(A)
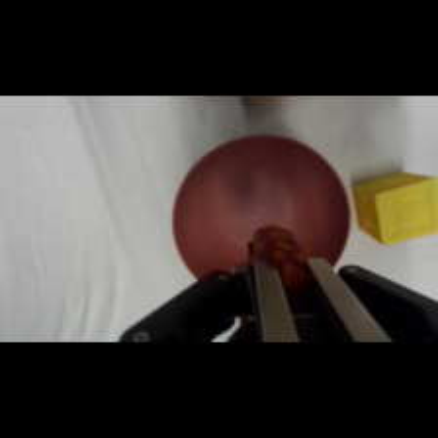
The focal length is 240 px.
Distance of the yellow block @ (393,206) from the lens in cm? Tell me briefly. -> About 23.1 centimeters.
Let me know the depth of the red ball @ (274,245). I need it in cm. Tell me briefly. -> 12.6 centimeters.
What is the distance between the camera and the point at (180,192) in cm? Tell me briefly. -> Somewhere near 22.6 centimeters.
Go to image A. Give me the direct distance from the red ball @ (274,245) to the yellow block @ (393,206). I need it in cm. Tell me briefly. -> Straight line: 17.8 centimeters.
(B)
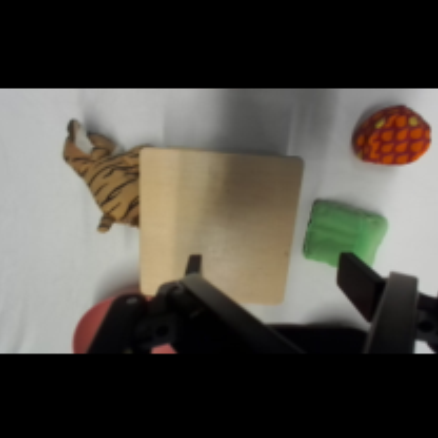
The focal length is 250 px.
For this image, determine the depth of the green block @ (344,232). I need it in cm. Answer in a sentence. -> I'd say 31.6 centimeters.
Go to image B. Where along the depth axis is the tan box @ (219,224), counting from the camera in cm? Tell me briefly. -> Roughly 25.0 centimeters from the viewpoint.
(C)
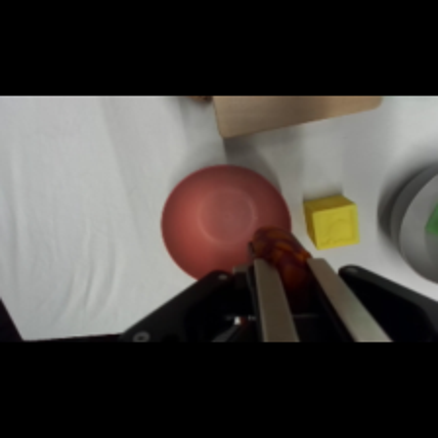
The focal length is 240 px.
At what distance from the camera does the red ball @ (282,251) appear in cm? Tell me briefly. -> Depth: 12.1 centimeters.
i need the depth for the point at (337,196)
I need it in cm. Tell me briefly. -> 34.1 centimeters.
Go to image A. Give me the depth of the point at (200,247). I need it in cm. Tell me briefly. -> Depth: 26.7 centimeters.
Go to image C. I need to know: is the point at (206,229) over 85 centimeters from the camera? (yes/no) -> No.
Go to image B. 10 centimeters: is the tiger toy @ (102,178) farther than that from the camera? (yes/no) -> Yes.
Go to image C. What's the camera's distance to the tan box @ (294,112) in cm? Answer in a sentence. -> That's 22.0 centimeters.
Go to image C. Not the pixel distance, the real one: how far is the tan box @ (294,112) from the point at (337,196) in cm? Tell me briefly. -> approx 17.0 centimeters
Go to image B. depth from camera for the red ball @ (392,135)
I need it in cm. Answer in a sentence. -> It's roughly 28.2 centimeters from the lens.
